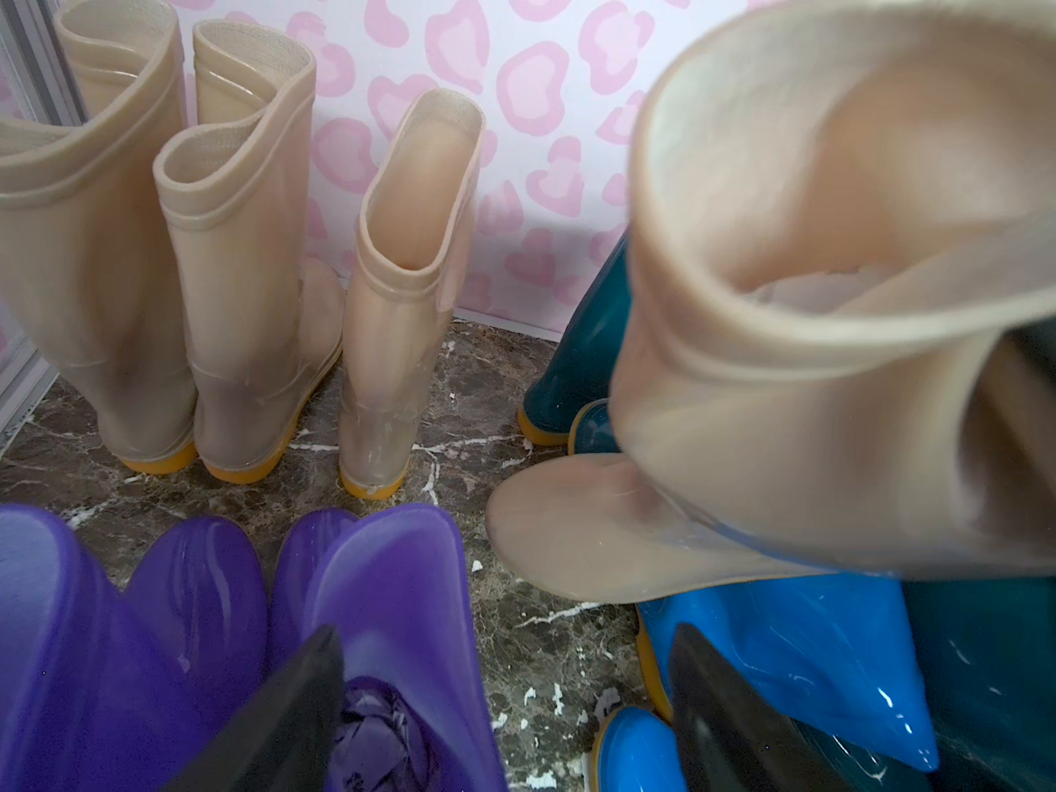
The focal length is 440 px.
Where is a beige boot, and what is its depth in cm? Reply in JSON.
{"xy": [401, 372], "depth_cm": 24.4}
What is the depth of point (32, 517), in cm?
10.0
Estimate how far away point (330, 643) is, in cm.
8.9
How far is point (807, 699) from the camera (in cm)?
27.9
